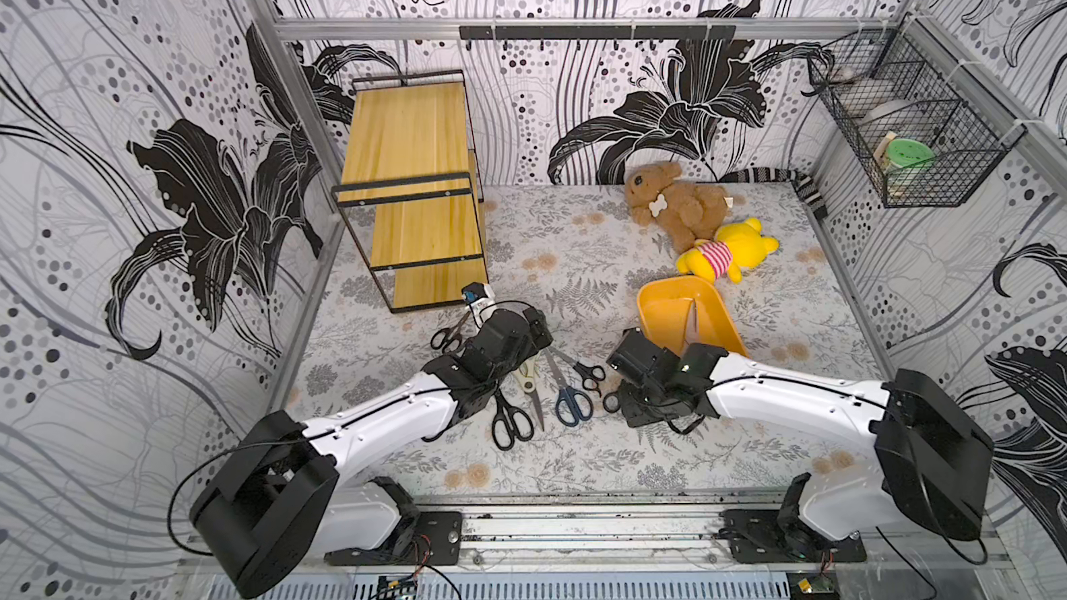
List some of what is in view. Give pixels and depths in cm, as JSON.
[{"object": "striped plush tail", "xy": [746, 174], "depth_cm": 123.8}, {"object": "yellow plush toy", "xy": [732, 250], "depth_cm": 102.5}, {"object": "wooden two-tier shelf", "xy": [415, 211], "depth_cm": 95.7}, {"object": "brown teddy bear", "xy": [688, 214], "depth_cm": 103.4}, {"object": "green lidded container", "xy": [903, 158], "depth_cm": 79.8}]
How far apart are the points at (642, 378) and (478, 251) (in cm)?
37.6
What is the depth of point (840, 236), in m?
1.171
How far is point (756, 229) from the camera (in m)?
1.072
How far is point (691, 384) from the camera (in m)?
0.589
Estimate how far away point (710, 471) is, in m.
0.815
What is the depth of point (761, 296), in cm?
103.5
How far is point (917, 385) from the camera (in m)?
0.455
